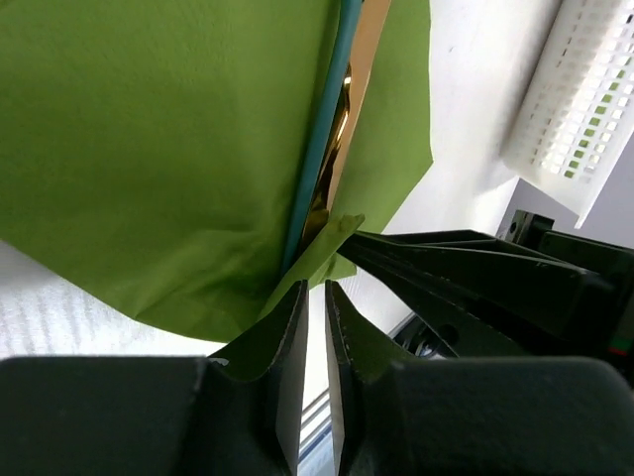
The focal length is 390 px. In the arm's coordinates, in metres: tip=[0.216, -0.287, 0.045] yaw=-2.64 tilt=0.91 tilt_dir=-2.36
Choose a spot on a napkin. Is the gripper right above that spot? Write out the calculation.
Napkin: pixel (150, 130)
Where the gripper would land: (254, 253)
Offset right in the image ~ -0.032 m
Offset up in the image ~ 0.065 m
Image right, in the arm's axes = (cos(yaw), sin(yaw)) = (cos(-2.64), sin(-2.64)) = (-0.877, -0.481)
Image up, in the arm's axes = (-sin(yaw), cos(yaw)) = (0.481, -0.877)
Move = offset right * image right + offset up * image up = -0.032 * (-0.877, -0.481) + 0.065 * (0.481, -0.877) = (0.059, -0.042) m
Target = tip + move = (0.216, -0.287) + (0.059, -0.042) = (0.275, -0.329) m
Distance to move = sqrt(0.059**2 + (-0.042)**2) = 0.072 m
Lined up (within 0.02 m)? 0.072 >= 0.02, so no
